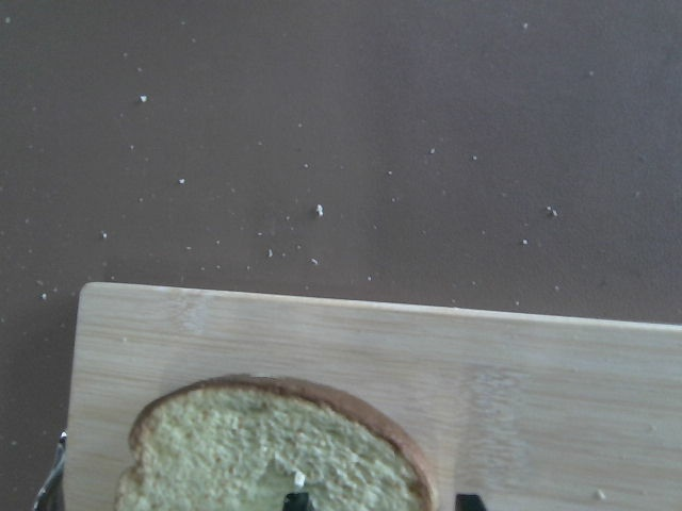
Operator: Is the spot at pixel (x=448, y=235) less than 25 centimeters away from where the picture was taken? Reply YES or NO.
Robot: YES
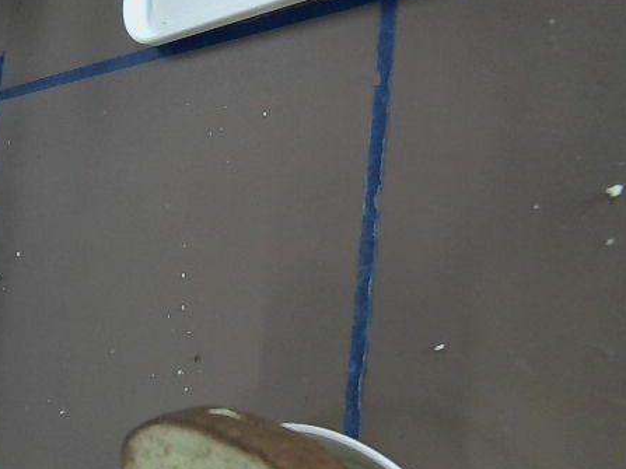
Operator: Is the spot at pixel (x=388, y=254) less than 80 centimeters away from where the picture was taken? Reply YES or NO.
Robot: YES
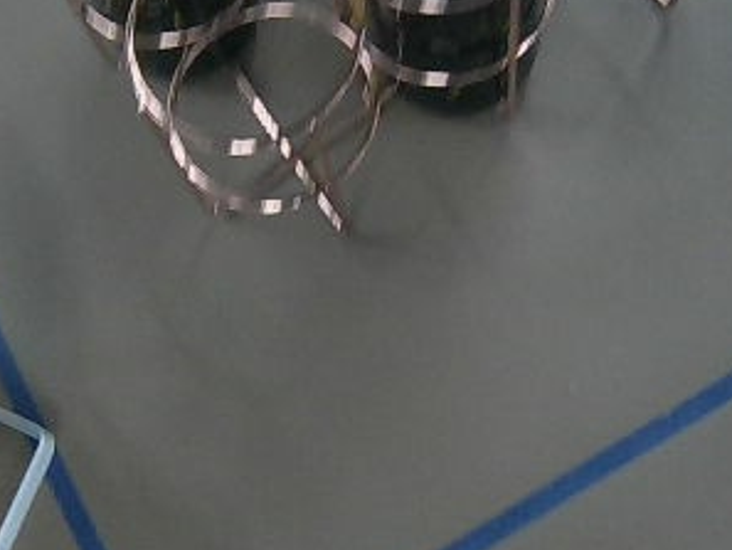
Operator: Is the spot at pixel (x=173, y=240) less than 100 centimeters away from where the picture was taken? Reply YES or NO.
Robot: YES
